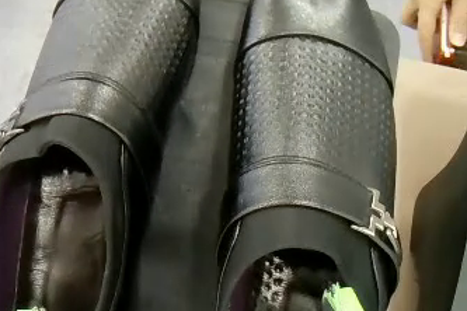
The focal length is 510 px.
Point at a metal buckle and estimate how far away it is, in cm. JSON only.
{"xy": [383, 227], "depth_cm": 19.9}
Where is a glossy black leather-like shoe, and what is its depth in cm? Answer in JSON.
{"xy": [77, 150], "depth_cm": 20.1}
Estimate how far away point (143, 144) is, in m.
0.232
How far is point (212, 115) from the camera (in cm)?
28.8
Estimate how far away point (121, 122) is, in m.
0.218
